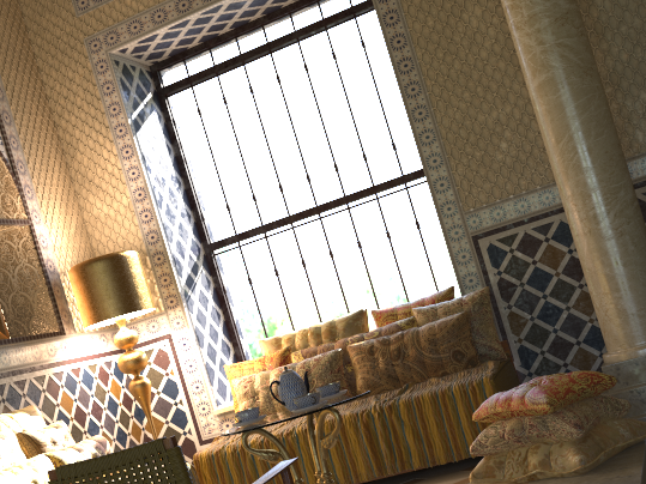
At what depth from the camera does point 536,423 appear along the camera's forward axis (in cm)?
764

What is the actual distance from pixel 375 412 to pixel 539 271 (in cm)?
215

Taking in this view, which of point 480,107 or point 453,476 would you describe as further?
point 480,107

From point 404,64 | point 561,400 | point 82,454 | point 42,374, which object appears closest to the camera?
point 561,400

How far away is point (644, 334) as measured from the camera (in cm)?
886

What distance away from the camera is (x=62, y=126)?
37.8ft

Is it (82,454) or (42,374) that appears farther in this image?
(42,374)

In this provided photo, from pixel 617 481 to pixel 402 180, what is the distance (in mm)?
5119

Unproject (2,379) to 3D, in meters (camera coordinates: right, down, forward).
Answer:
(-2.83, 1.20, 9.13)

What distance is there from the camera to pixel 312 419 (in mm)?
7538

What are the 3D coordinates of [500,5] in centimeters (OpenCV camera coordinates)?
(160, -214, 1014)

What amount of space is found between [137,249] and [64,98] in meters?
1.84

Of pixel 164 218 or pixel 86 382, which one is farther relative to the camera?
pixel 164 218

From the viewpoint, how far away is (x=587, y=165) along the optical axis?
899 centimetres

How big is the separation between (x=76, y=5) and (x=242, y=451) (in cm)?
519

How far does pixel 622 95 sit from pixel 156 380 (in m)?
5.37

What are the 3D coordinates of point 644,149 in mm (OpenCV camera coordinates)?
(2810, -796, 9761)

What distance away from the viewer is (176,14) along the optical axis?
1110 centimetres

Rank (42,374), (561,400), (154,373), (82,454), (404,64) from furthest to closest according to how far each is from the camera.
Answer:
(154,373), (404,64), (42,374), (82,454), (561,400)

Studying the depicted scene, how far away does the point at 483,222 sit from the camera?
10.2 metres

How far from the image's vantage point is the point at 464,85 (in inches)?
403

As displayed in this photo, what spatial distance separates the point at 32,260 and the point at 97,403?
1.57 meters

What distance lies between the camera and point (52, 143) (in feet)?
37.2
